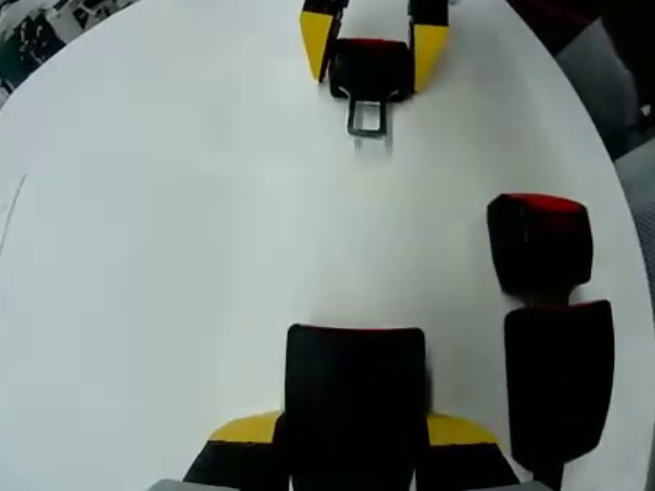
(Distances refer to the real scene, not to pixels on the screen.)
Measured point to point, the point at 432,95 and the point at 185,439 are 255 mm apart.
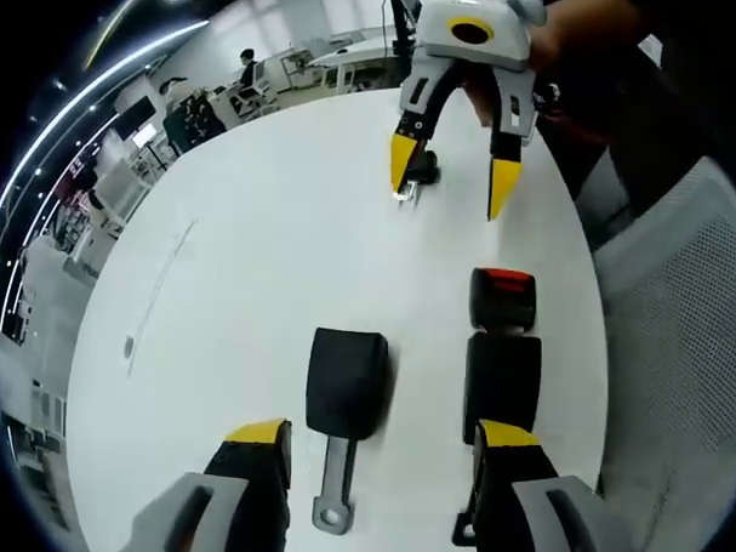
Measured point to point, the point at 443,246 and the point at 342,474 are 210 mm apart.
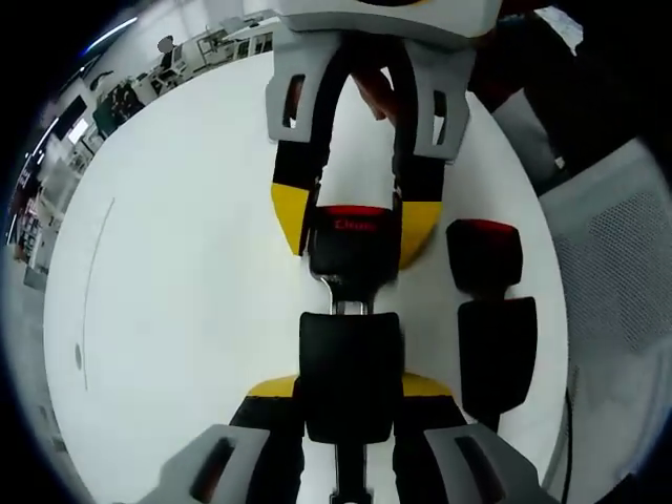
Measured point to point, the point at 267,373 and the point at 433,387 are 98 mm apart.
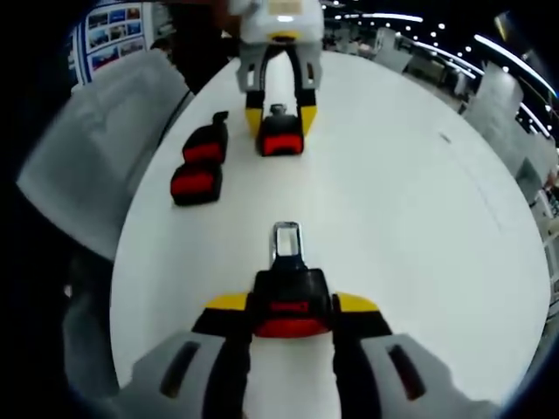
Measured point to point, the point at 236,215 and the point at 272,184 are 50 mm apart.
